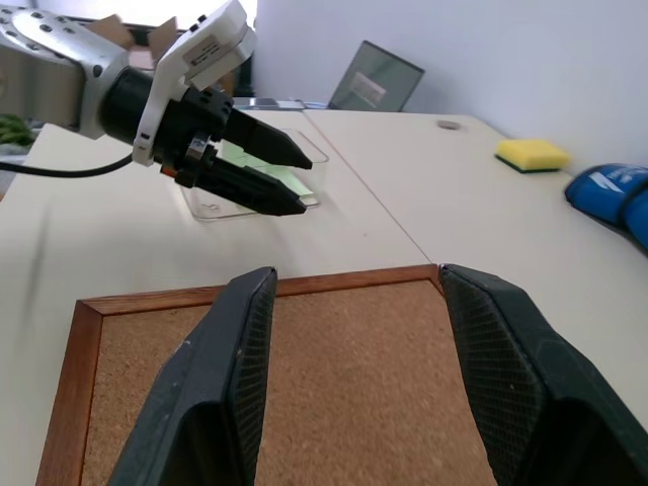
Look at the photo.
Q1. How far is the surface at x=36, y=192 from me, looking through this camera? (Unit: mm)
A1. 383 millimeters.

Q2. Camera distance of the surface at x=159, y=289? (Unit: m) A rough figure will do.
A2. 0.30 meters.

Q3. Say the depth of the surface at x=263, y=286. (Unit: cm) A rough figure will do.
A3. 8 centimeters.

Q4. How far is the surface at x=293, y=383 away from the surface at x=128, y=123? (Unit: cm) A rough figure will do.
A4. 19 centimeters.

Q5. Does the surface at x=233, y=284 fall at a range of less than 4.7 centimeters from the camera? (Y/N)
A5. N.

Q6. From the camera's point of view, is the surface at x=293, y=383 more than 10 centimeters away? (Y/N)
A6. Y.

